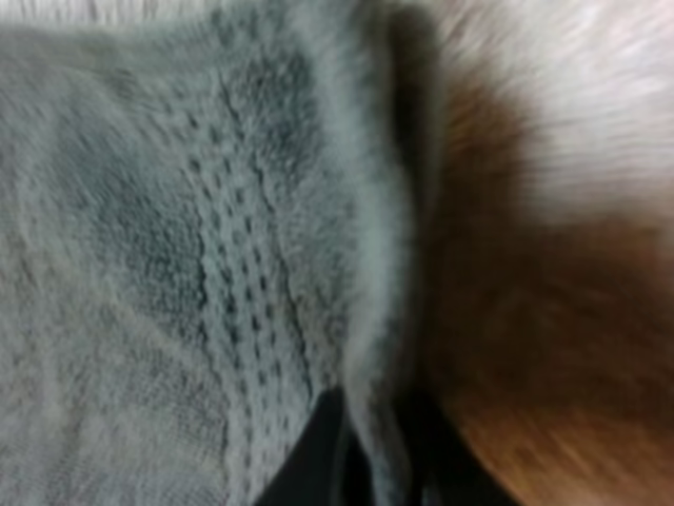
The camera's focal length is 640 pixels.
1. Tell me how far into the scene the spot at pixel (187,228) sits, measured from the camera.
A: 95 mm
B: 359 mm
C: 148 mm
D: 230 mm
C
2. From where this photo was taken, how far away is the spot at pixel (331,275)?
A: 66 mm
B: 131 mm
C: 514 mm
D: 260 mm
B
3. What depth would a depth sensor at the camera report for the spot at pixel (149,228)?
A: 221 mm
B: 108 mm
C: 155 mm
C
4. what's the gap in depth from the spot at pixel (194,158) to the spot at pixel (60,220)
A: 58 mm
B: 118 mm
C: 29 mm
C
5. If I drew a straight line from the spot at pixel (194,158) to the spot at pixel (187,228), how long would it be?
16 mm.
6. is the spot at pixel (105,138) further away than 68 mm from cam
A: Yes
B: No
A
7. Say the depth of the spot at pixel (175,438).
A: 164 mm
B: 19 mm
C: 81 mm
D: 40 mm
A
8. What is the true 3D distance from the spot at pixel (60,220) to the spot at pixel (331,275)?
A: 149 mm
B: 85 mm
B
